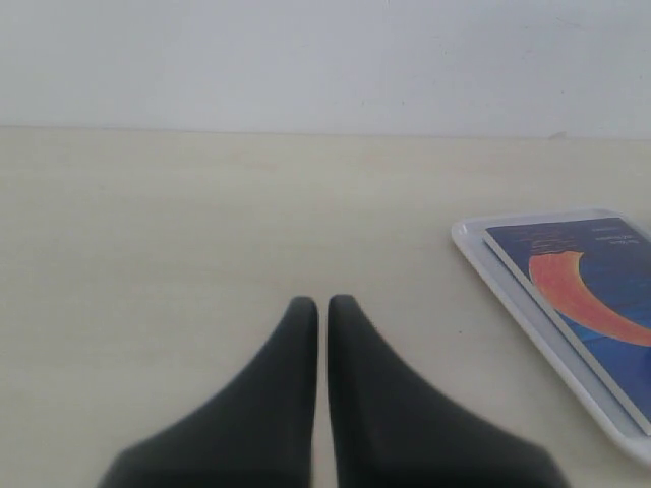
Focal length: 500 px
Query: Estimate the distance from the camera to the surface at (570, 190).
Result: ~57.6cm
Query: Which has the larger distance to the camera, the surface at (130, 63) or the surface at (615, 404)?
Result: the surface at (130, 63)
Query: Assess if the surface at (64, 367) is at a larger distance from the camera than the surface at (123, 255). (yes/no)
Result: no
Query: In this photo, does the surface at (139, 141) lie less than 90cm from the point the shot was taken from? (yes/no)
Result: yes
